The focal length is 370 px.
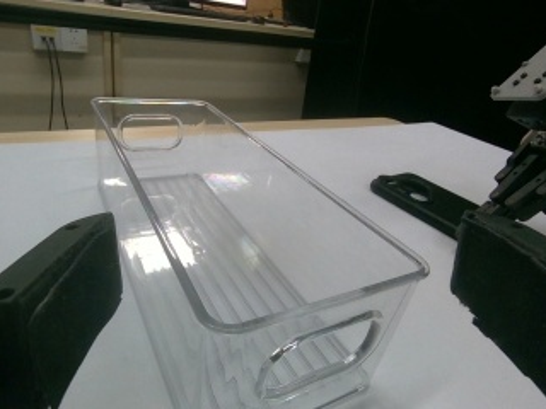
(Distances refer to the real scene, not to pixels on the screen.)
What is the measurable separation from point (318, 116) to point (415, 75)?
410 millimetres

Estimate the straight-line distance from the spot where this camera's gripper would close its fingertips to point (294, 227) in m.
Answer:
0.117

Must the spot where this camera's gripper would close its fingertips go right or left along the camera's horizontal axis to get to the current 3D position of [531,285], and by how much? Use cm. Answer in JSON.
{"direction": "right", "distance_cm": 4.8}

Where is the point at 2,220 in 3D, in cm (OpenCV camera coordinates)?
(-19.6, 1.2, 25.4)

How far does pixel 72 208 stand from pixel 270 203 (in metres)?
0.158

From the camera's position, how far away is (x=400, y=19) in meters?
1.465

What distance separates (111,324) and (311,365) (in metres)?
0.109

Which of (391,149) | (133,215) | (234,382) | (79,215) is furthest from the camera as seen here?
(391,149)

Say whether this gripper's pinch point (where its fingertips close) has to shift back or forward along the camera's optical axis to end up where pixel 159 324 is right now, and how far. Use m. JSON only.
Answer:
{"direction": "forward", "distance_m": 0.057}

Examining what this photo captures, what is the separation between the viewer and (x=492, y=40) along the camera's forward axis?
3.981ft

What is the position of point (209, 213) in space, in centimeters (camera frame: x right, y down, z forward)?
(-5.3, 0.8, 30.3)

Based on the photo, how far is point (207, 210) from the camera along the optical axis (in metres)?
0.307

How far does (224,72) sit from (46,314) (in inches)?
69.36

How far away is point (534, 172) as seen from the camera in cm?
31.0

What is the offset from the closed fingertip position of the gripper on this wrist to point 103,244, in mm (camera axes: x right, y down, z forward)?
(-41, 2, -33)

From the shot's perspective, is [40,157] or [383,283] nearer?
[383,283]

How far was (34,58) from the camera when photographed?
120.4 cm

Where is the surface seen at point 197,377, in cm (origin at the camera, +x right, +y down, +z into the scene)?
(-2.5, 5.8, 12.1)

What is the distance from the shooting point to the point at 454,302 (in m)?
0.257

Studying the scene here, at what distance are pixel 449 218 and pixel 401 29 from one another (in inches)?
53.48

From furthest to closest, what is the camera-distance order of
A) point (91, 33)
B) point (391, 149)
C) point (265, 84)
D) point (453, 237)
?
point (265, 84), point (91, 33), point (391, 149), point (453, 237)

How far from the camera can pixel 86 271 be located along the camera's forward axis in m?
0.074

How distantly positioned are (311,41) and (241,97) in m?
0.516

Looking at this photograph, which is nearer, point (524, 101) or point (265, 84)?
point (524, 101)

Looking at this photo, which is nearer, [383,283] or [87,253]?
[87,253]

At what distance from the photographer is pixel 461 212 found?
1.199 feet

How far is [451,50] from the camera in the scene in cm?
132.8
